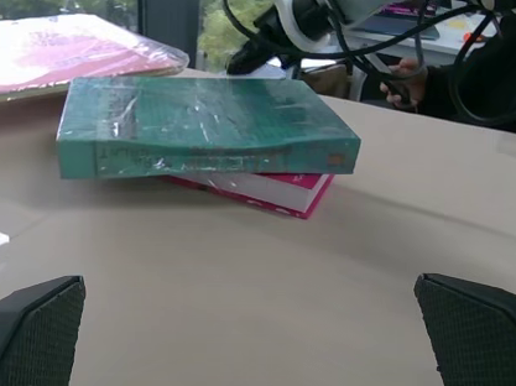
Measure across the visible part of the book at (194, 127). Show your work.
Actual span: about 22.0 cm
Edges: (60, 127), (347, 127)
Span in the image = 347 - 60 = 287 px
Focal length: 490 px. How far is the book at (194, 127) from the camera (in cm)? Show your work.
Depth = focal length * actual span / span in the image = 490 * 22.0 / 287 = 37.6 cm
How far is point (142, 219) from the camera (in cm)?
37.6
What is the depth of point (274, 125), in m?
0.390
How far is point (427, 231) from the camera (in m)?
0.385
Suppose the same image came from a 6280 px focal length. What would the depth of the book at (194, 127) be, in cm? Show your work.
Depth = focal length * actual span / span in the image = 6280 * 22.0 / 287 = 481.4 cm
